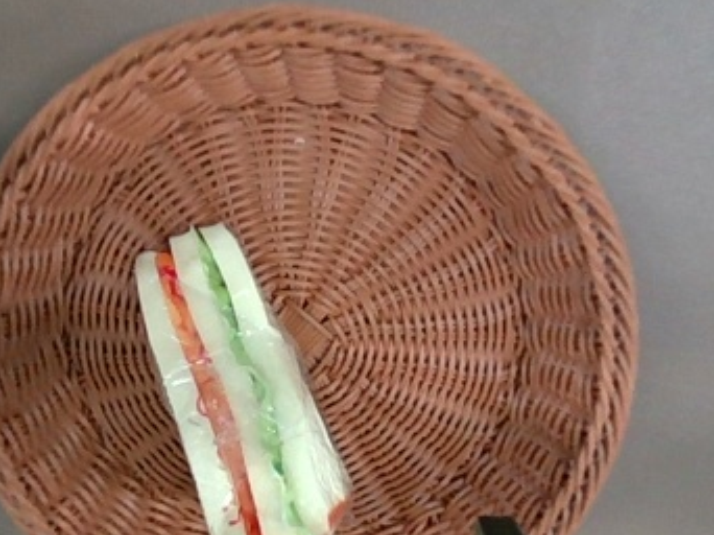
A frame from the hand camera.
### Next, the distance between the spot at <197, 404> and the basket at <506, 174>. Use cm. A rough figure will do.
16 centimeters

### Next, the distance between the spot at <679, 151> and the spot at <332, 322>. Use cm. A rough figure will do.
18 centimeters

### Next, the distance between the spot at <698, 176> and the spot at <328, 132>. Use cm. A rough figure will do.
17 centimeters

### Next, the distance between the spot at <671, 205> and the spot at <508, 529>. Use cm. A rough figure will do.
29 centimeters

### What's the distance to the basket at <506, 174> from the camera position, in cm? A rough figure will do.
35 centimeters

